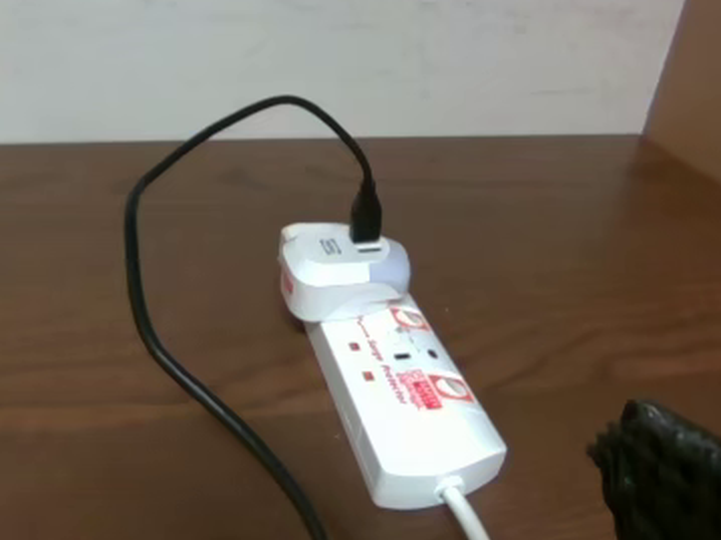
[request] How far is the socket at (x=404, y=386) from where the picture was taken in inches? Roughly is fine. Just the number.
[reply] 12
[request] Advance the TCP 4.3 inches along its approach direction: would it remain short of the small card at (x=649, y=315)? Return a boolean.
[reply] not visible
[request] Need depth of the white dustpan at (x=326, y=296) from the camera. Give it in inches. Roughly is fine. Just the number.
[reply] no white dustpan in view
